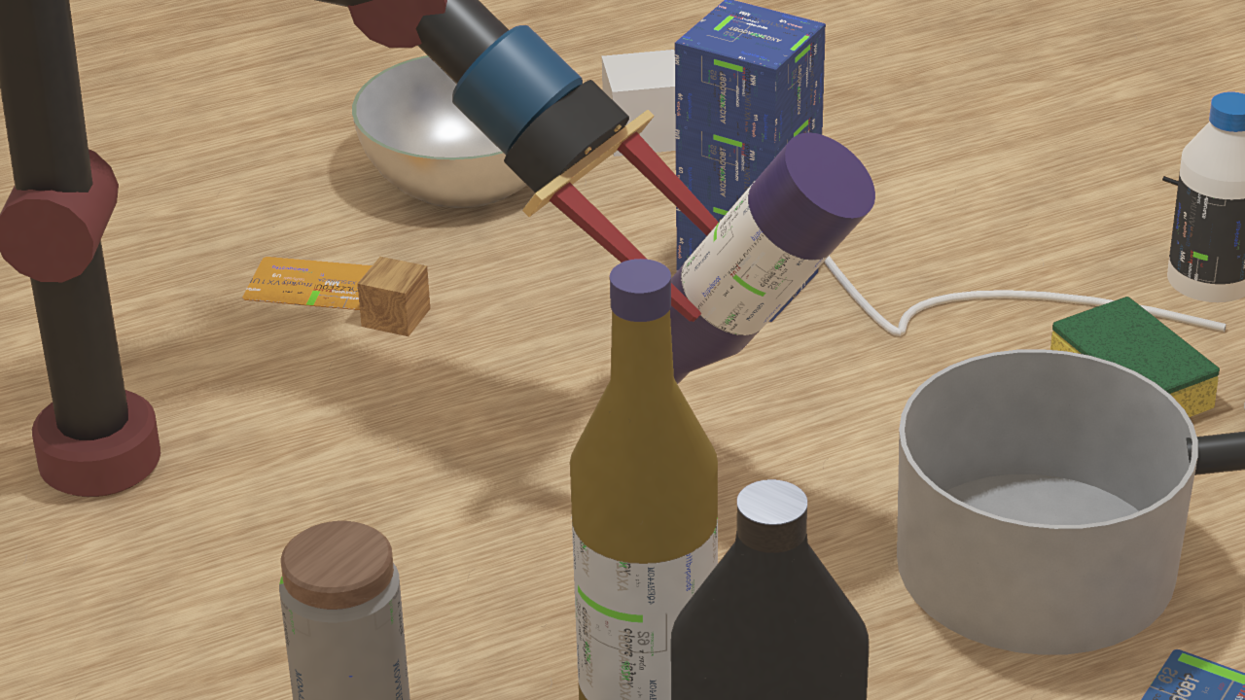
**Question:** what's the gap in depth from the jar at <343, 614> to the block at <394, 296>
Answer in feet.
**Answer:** 1.3 ft

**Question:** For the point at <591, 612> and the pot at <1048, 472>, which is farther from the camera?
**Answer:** The pot at <1048, 472>

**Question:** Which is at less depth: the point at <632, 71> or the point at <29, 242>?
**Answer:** The point at <29, 242>

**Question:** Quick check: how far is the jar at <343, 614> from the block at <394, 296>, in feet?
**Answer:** 1.4 ft

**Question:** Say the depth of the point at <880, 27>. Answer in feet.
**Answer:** 6.9 ft

